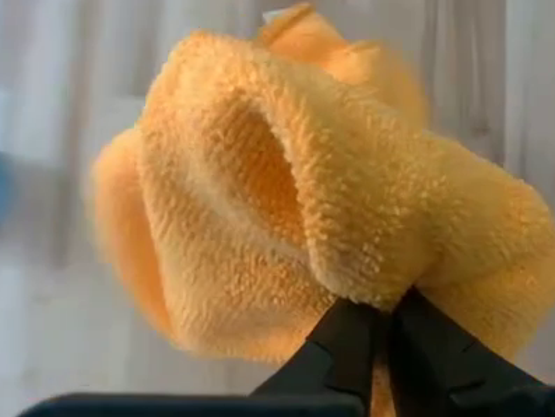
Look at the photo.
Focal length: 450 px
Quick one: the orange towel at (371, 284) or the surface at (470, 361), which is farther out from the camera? The orange towel at (371, 284).
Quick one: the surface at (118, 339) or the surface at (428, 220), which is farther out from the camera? The surface at (118, 339).
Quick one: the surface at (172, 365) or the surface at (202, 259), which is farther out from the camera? The surface at (172, 365).
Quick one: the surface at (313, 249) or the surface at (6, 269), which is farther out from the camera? The surface at (6, 269).
